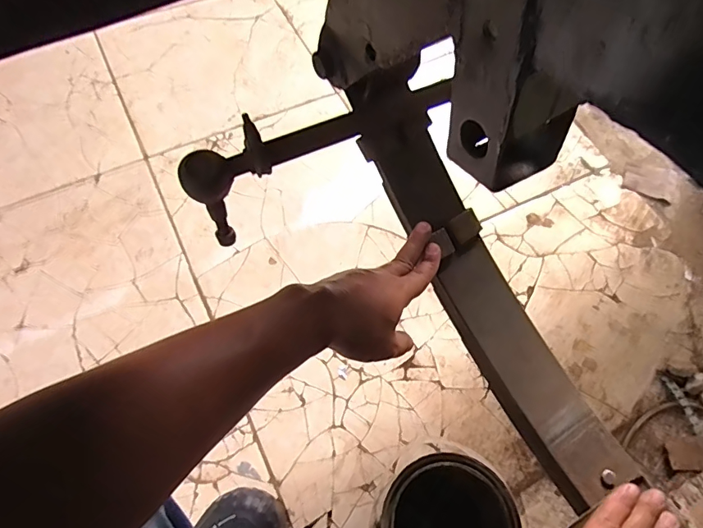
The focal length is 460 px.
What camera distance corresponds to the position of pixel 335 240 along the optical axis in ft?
2.70

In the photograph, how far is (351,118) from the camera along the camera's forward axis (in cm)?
42.7

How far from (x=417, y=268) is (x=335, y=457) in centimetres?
36.9

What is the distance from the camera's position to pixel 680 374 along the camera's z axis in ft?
2.28

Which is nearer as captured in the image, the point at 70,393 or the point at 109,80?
the point at 70,393

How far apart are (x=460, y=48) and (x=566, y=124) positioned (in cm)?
8.9

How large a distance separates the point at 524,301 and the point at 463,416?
0.740 ft

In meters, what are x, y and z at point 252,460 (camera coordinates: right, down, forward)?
(-0.143, 0.284, 0.650)

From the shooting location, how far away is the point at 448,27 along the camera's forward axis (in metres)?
0.27

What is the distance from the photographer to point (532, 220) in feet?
2.77

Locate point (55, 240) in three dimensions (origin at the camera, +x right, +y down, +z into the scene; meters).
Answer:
(-0.516, -0.039, 0.824)

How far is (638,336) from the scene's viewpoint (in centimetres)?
73.4

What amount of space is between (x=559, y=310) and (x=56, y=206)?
35.24 inches

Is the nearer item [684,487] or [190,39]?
[684,487]

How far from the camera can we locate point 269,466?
2.111 ft

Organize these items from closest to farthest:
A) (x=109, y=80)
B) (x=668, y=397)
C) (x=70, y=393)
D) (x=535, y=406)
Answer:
(x=70, y=393) → (x=535, y=406) → (x=668, y=397) → (x=109, y=80)

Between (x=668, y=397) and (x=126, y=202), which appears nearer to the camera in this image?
(x=668, y=397)

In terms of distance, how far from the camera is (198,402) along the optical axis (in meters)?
0.24

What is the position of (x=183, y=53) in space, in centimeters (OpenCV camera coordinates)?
(-36.6, -45.5, 105.6)

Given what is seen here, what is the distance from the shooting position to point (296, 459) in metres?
0.65

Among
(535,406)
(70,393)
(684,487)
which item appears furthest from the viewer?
(684,487)

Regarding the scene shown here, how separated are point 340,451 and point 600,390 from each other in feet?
1.35

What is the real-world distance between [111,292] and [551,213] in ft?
2.55
